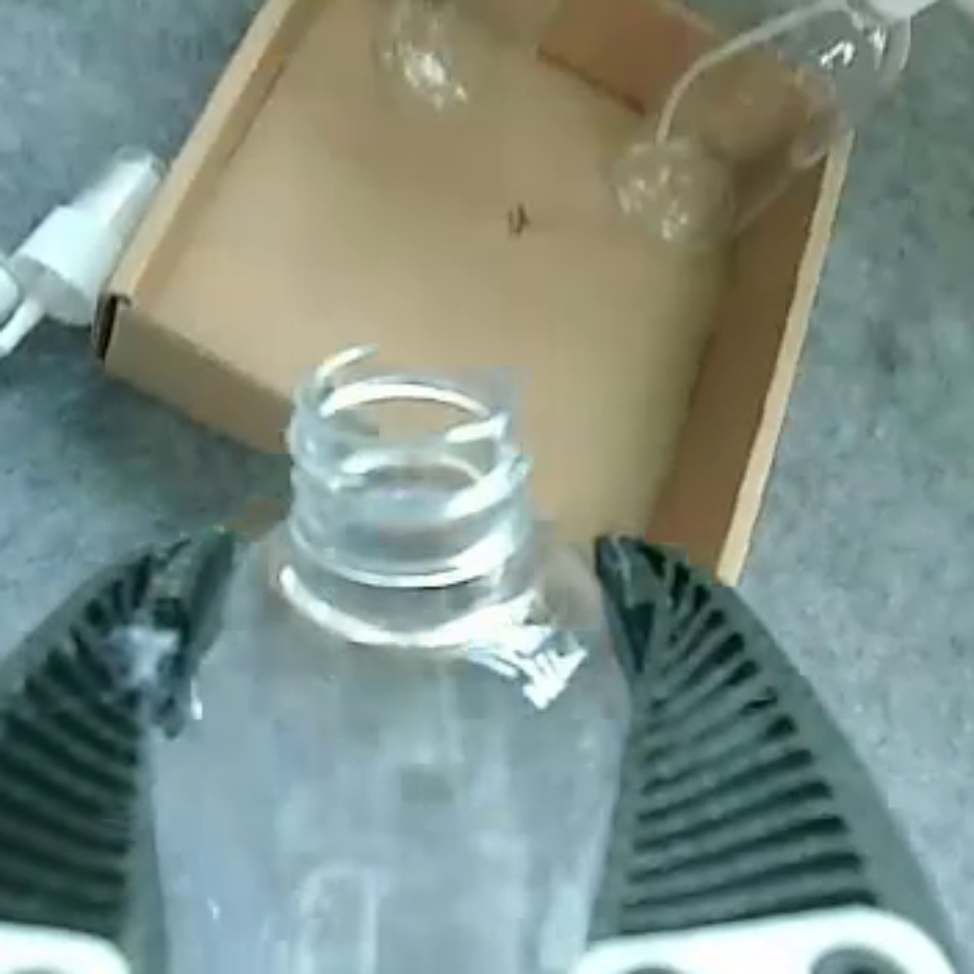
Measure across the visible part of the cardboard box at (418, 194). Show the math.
Physical size ≈ 15.4 cm
Edges: (217, 88), (787, 389)
Size in the image = √((787 - 217)² + (389 - 88)²) = 645 px
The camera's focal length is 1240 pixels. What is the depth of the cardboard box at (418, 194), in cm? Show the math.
Distance = focal length × physical size / size in the image = 1240 × 15.4 / 645 = 29.6 cm
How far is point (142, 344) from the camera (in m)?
0.270
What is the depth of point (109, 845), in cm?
8.6
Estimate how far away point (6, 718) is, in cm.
9.0
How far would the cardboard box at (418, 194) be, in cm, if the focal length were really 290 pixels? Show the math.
Distance = focal length × physical size / size in the image = 290 × 15.4 / 645 = 6.9 cm
